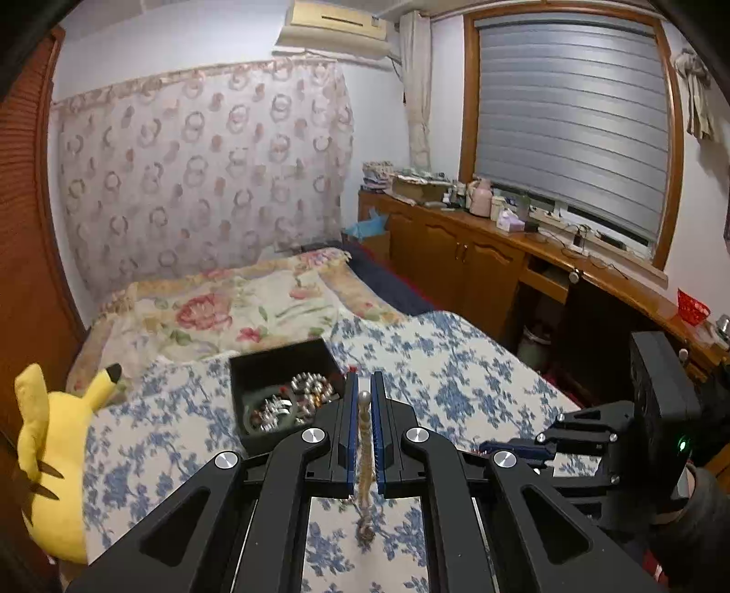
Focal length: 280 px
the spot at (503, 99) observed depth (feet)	4.4
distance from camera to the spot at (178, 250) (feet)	5.5
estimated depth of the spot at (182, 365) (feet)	2.1
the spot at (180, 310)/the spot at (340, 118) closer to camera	spot at (180, 310)
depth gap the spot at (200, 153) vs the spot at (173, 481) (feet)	4.0
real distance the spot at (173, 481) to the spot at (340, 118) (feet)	7.6
